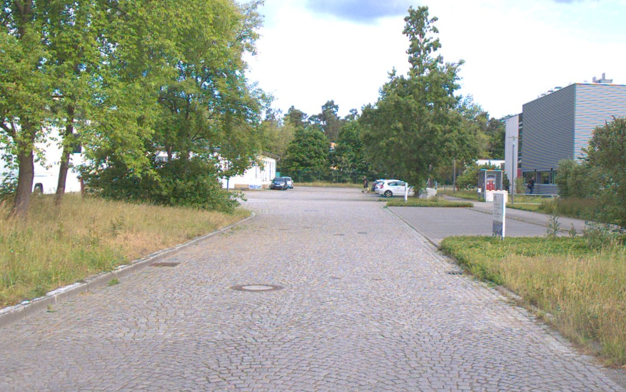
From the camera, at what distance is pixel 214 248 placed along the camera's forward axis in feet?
57.9

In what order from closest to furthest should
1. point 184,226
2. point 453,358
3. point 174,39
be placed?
point 453,358 → point 174,39 → point 184,226

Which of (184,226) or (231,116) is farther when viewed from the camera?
(231,116)

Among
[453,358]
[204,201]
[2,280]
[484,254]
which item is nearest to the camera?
[453,358]

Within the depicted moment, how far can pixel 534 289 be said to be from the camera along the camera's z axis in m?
10.1

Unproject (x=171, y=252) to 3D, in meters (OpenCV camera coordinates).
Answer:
(-2.90, 1.11, 15.71)

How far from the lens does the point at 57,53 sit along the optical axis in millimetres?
19616

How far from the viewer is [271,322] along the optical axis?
27.6 feet

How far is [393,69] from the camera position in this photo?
181 ft

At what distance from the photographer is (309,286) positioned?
11.3 meters

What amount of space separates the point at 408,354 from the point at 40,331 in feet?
13.1

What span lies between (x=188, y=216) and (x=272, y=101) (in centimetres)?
568

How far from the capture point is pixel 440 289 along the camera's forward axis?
11037 millimetres

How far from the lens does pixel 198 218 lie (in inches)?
942

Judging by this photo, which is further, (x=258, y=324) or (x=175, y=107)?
(x=175, y=107)

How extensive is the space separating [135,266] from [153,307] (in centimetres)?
373

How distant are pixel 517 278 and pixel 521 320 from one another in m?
2.76

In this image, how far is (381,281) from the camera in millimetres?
12139

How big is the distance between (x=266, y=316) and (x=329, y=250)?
8.42 meters

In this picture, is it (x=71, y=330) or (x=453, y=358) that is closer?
(x=453, y=358)

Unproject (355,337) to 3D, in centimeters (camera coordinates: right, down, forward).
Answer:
(42, 131, 733)

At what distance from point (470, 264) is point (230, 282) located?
4976 millimetres

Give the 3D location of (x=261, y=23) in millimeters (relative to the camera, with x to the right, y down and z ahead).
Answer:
(-1913, -6165, 28177)
